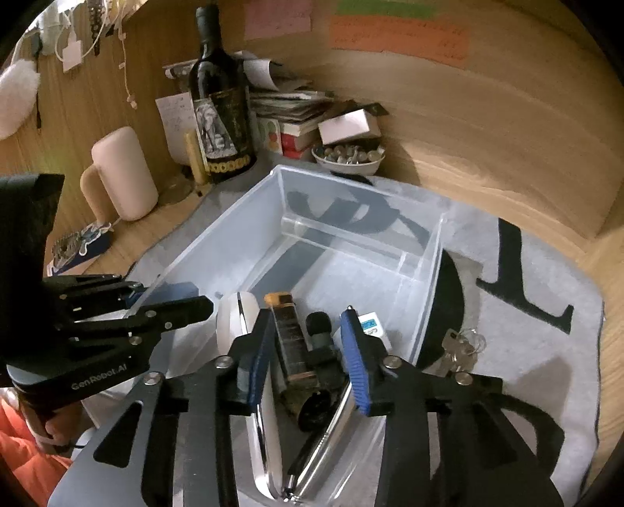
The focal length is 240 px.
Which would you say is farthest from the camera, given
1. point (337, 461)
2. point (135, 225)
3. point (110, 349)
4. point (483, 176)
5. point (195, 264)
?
point (135, 225)

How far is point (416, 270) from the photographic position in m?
0.210

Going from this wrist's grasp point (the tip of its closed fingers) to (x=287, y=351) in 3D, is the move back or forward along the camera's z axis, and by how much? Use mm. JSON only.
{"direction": "forward", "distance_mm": 28}

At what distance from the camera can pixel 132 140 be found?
25.8 cm

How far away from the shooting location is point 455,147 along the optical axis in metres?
0.276

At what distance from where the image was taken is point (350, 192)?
0.200m

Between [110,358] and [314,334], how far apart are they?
0.133m

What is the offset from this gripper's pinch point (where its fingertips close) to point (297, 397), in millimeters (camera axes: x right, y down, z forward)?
(-6, 49, 2)

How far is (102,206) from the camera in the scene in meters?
0.286

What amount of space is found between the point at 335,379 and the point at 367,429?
47 mm

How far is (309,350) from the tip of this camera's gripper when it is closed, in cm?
4.9

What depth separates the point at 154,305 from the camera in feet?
0.412

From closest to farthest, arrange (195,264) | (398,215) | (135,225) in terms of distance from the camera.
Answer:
(195,264)
(398,215)
(135,225)

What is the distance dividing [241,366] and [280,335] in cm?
9.2

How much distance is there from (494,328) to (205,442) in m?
0.242

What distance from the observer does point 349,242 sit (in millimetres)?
241

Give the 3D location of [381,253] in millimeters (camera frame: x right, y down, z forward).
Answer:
(74, -6, 230)

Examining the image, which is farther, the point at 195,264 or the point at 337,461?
the point at 195,264

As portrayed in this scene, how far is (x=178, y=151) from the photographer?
0.377 meters

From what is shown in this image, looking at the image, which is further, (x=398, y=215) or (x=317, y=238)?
(x=317, y=238)

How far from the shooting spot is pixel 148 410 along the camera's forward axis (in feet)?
0.159

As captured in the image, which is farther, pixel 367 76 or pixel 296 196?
pixel 367 76

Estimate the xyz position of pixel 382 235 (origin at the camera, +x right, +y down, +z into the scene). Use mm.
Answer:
(72, -22, 216)

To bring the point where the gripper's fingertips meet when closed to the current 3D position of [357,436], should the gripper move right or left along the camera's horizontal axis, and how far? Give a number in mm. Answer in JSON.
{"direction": "right", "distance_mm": 34}

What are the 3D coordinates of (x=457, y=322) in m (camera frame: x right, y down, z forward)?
(0.137, 0.057, 0.181)

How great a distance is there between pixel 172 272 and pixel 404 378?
0.489 ft

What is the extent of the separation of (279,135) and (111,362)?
328mm
